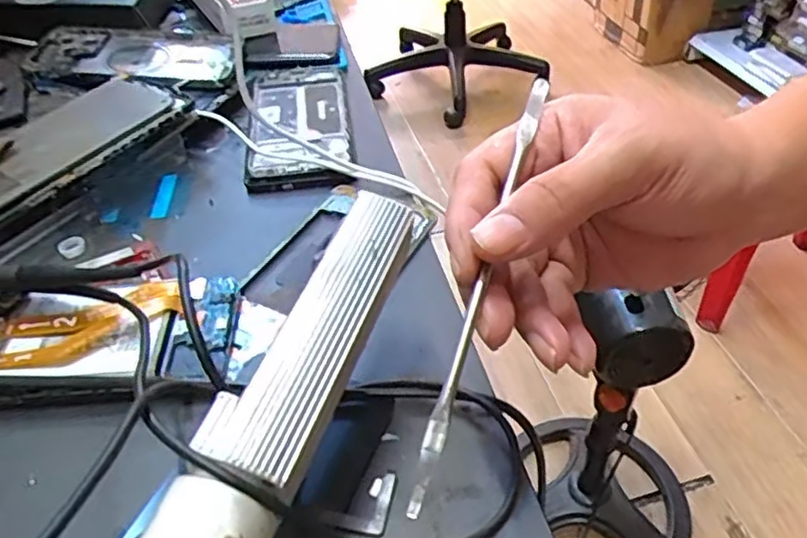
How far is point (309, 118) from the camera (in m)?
0.47
